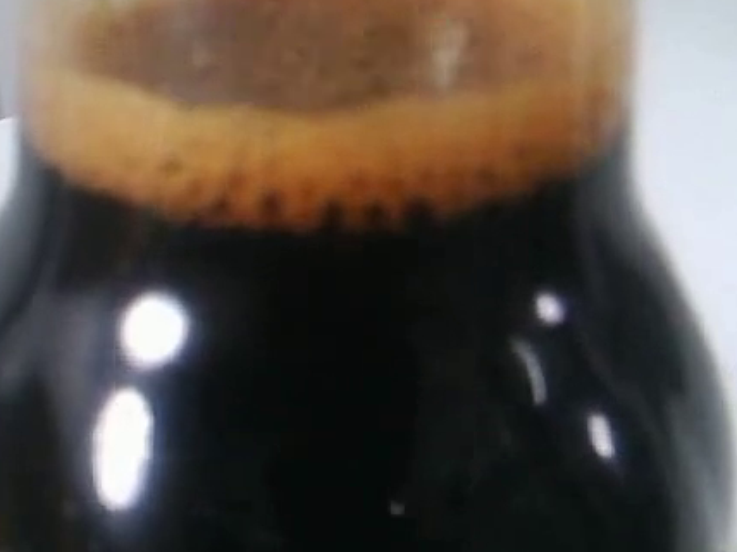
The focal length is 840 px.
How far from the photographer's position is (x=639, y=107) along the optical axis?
0.509 meters

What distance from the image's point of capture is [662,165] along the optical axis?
44.5 cm

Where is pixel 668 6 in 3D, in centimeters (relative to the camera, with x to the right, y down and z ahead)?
(22.3, -20.2, 65.1)

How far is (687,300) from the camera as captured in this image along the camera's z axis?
1.154 feet

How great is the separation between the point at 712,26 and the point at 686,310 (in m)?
0.344

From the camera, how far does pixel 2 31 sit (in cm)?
85.7

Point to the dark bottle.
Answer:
(326,399)

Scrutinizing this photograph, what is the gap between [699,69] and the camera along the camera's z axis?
0.548 m

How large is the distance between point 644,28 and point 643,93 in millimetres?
117

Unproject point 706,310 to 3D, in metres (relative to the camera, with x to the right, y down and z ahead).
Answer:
(0.131, 0.013, 0.344)

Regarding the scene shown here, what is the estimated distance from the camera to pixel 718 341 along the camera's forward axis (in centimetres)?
32.7

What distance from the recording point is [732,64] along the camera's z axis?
55.5 cm

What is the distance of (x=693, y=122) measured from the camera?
1.594 ft
